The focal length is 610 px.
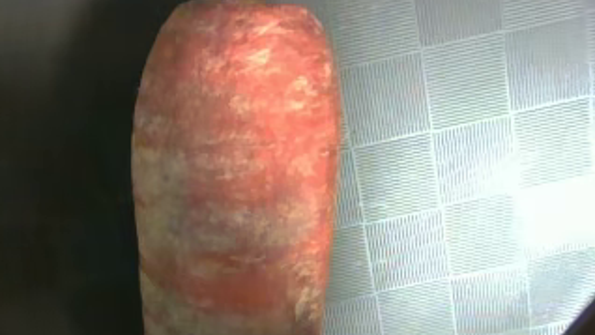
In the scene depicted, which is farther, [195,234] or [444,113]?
[444,113]

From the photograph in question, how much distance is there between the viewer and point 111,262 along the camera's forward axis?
0.094m

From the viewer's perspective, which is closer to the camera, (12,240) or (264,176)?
(264,176)

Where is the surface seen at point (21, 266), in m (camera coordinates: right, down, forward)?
(-0.044, 0.016, 0.092)

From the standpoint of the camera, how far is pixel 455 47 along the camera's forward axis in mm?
94

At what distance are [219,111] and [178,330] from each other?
0.093 feet

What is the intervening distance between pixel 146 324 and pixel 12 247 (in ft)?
0.096

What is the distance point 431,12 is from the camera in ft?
0.301

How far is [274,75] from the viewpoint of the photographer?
0.215 feet

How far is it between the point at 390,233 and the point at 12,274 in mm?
61

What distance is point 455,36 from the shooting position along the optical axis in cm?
9.3

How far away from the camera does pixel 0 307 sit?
0.094 m

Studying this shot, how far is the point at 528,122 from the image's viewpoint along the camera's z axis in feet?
0.323

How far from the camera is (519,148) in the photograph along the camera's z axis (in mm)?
99

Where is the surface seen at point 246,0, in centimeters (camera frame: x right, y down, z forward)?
(-0.6, -1.9, 6.9)

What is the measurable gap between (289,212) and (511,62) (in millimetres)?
46

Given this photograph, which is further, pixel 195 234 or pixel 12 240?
pixel 12 240

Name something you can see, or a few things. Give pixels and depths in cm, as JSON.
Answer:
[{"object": "orange carrot stick", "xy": [234, 199], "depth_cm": 6.7}]
